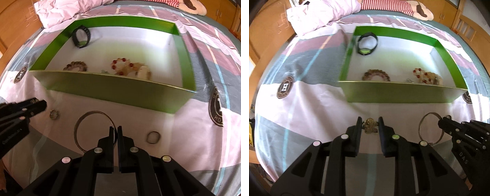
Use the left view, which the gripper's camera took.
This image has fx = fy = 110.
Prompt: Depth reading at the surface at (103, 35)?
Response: 0.268 meters

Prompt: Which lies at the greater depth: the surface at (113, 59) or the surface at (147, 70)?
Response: the surface at (113, 59)

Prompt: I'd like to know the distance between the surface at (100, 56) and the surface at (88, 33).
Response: 0.076 meters

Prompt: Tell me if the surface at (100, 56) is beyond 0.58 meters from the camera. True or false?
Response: false

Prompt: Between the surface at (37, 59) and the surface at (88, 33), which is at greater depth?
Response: the surface at (88, 33)

